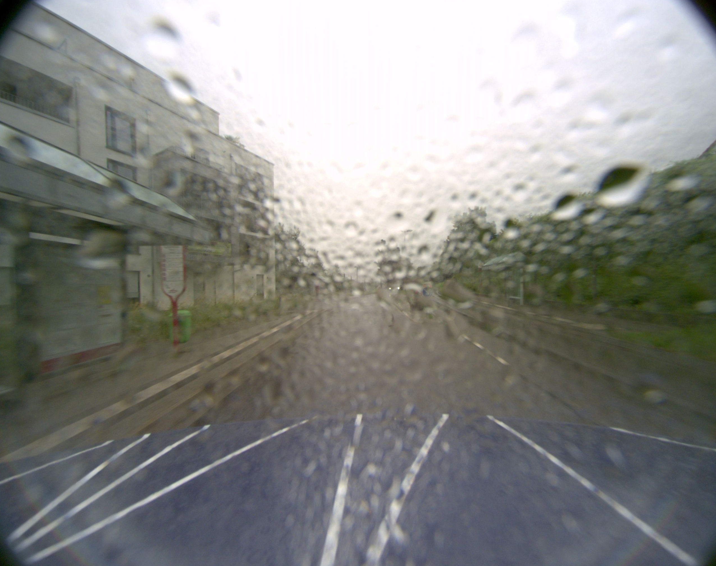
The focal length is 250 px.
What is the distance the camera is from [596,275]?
1012 centimetres

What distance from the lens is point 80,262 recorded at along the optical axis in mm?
3920

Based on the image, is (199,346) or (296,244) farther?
(296,244)

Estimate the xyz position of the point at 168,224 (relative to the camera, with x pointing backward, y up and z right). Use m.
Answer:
(-3.70, 0.84, -2.73)

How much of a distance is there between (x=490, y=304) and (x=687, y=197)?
9.21 meters

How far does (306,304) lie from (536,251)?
1811 cm

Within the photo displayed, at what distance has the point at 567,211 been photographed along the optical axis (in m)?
14.4

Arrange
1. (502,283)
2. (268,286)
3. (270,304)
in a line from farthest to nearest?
1. (268,286)
2. (502,283)
3. (270,304)

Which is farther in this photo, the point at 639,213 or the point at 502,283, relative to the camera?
the point at 502,283

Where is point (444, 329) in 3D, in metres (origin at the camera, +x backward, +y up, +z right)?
(-8.74, -1.60, 2.98)

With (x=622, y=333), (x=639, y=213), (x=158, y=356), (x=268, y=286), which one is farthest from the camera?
(x=268, y=286)

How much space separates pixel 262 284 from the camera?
23880mm

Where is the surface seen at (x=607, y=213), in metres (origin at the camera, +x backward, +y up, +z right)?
(-11.91, 3.28, 11.68)

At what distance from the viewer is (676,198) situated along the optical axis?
8930 mm

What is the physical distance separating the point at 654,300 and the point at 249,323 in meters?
15.0

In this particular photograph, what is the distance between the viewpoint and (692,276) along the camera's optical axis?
7544 mm

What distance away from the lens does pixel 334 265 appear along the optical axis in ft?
183

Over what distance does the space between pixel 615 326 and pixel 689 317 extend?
59.4 inches

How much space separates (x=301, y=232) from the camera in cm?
3914

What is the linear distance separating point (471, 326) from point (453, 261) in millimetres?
54225

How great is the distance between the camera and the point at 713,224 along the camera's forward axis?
804 cm

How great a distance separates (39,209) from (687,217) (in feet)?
51.8

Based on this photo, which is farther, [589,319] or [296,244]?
[296,244]
